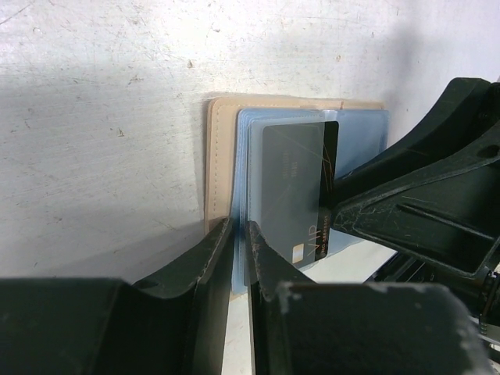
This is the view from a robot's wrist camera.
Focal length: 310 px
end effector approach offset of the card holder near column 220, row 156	1.9cm
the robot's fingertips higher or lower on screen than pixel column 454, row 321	higher
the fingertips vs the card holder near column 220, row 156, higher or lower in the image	lower
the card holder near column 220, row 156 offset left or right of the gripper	0.8cm left
